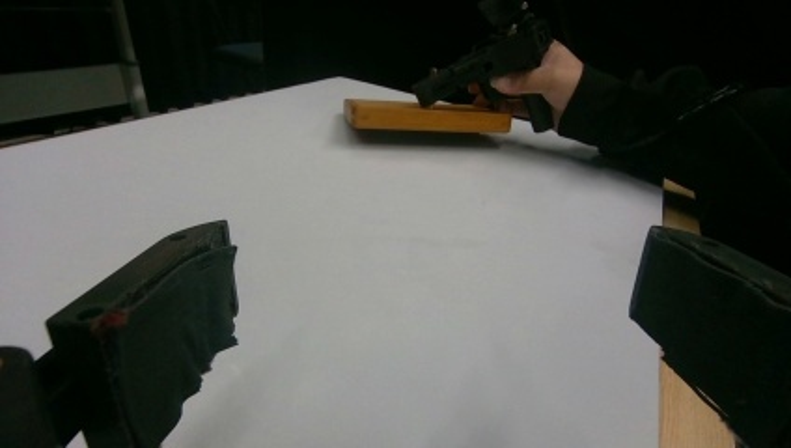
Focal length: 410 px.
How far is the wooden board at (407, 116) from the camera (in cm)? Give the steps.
Physical size: about 17.9 cm
Endpoints: (345, 113), (509, 121)
Size in pixels = sqrt((509 - 345)^2 + (121 - 113)^2) = 164 px
Depth = focal length * physical size / size in pixels = 410 * 17.9 / 164 = 44.7 cm
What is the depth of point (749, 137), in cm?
34.4
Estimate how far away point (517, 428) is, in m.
0.170
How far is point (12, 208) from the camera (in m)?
0.272
